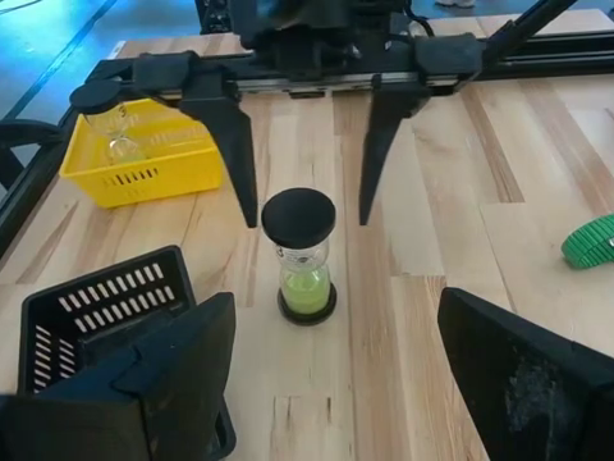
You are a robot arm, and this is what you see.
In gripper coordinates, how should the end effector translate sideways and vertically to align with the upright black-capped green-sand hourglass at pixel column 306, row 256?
0.4 in left; 1.8 in down.
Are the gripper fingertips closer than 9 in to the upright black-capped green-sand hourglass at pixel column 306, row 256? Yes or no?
Yes.
